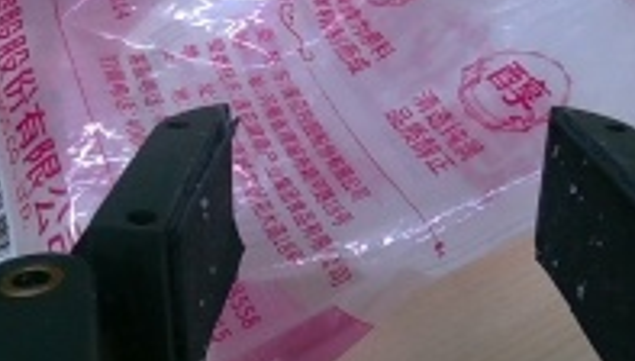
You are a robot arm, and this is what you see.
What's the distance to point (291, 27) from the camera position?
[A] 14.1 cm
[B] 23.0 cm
A
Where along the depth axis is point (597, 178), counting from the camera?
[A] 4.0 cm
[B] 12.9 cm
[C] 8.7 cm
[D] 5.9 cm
C
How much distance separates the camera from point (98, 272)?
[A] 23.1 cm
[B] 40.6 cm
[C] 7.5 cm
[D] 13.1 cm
C
